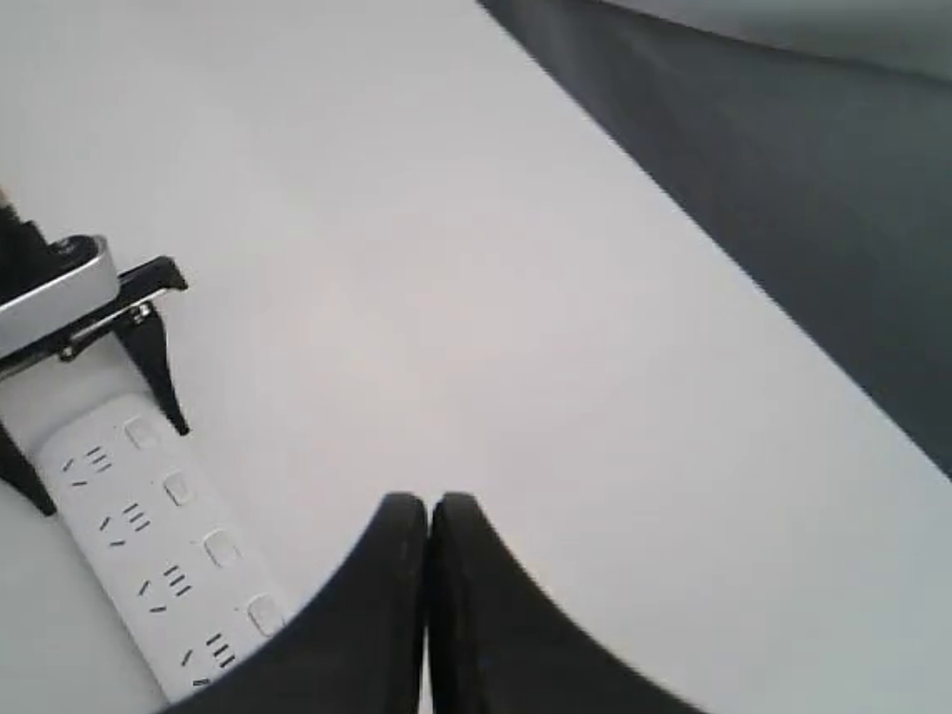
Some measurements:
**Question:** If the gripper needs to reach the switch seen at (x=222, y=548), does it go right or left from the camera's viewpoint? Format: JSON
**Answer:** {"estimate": "left"}

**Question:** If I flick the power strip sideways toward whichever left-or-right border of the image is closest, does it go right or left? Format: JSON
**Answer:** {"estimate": "left"}

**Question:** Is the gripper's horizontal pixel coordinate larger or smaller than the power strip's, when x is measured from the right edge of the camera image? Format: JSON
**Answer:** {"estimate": "smaller"}

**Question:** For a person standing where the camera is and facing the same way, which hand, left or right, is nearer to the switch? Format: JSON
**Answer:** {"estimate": "left"}

